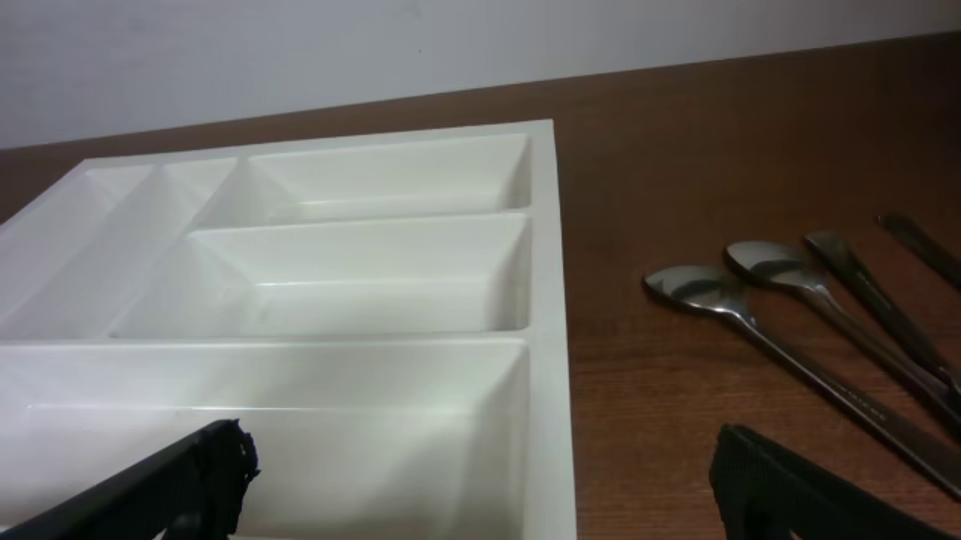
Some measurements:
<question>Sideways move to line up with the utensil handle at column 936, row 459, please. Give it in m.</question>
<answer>Right 0.205 meters</answer>
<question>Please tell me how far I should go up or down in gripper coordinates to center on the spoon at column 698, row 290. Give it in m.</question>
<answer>Down 0.066 meters</answer>
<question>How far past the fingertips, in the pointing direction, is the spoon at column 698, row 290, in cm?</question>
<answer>Roughly 19.8 centimeters</answer>
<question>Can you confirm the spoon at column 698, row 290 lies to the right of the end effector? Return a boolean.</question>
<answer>True</answer>
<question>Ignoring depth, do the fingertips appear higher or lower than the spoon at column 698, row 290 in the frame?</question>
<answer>Lower</answer>
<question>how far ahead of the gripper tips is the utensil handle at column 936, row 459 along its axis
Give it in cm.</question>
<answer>Roughly 9.1 centimeters</answer>
